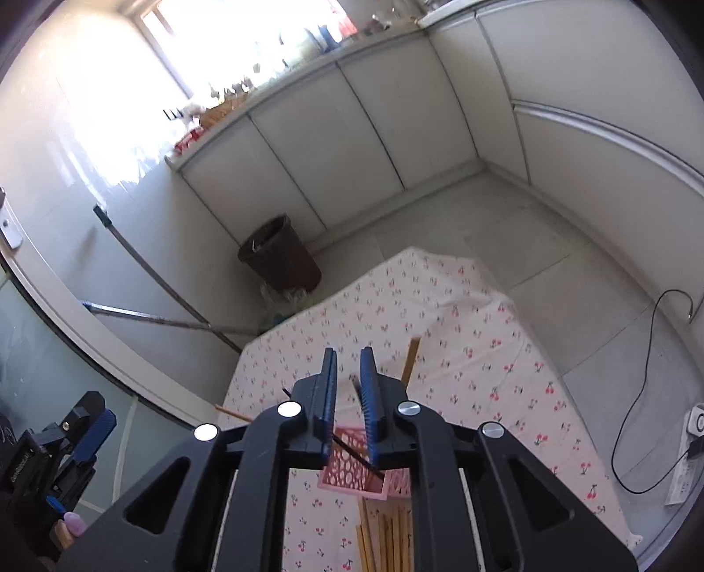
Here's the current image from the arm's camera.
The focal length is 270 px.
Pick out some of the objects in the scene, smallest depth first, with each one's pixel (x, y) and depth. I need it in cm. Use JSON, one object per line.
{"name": "pink plastic basket", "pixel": [343, 473], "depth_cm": 23.9}
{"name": "wicker basket", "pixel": [212, 116], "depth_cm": 90.3}
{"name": "brown trash can", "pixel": [274, 251], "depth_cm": 95.5}

